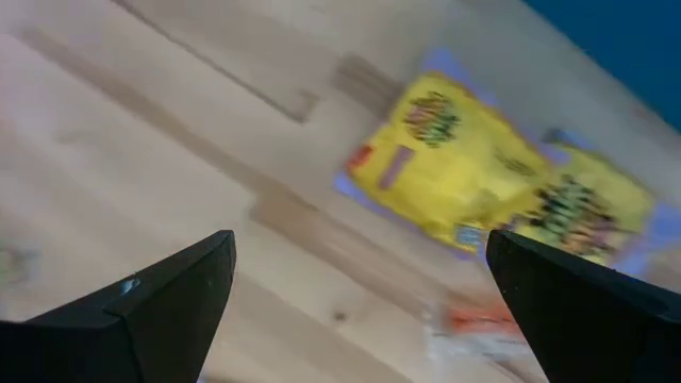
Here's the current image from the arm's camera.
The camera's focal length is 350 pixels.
[request] Distance and direction, both horizontal and vertical, from the gripper's aim to the yellow packet at 445,164?
[reply] 3.9 centimetres right, 0.9 centimetres up
[request] Give the along-axis distance from the fingertip plane to the yellow packet at 445,164.
[reply] 6.2 centimetres
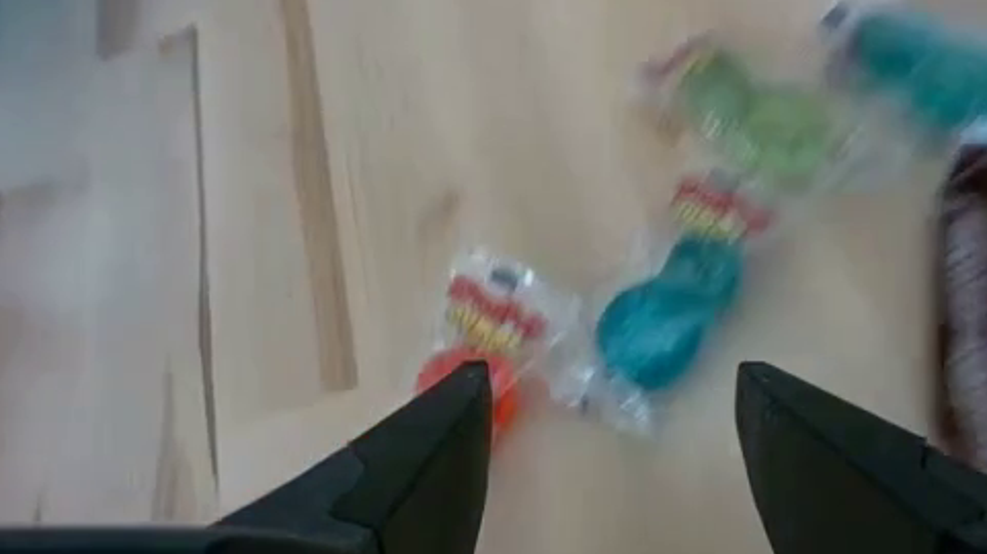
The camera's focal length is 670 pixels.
[request] Give the along-axis distance from the fingertip plane to the small teal translucent sweet at 653,327.
[reply] 4.8 centimetres
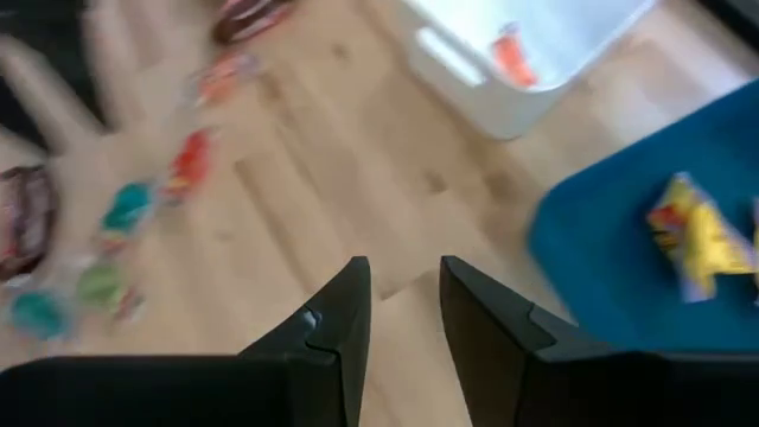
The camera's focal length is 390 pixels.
[request] Give the along-axis distance from the fingertip plane to the yellow candy packet at 707,249.
[reply] 12.1 centimetres
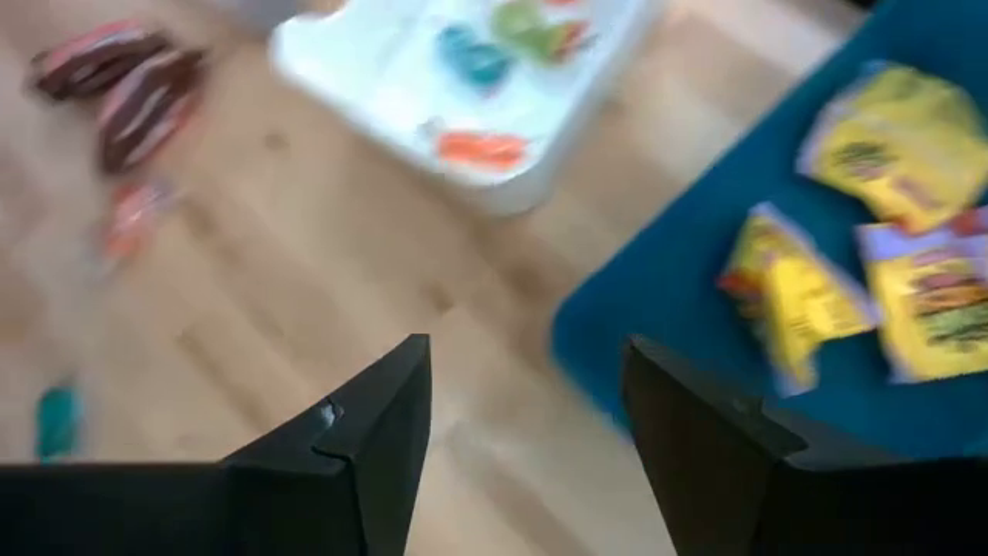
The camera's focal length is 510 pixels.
[request] Give the along-axis distance from the fingertip plane to the white tray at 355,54.
[reply] 20.6 centimetres
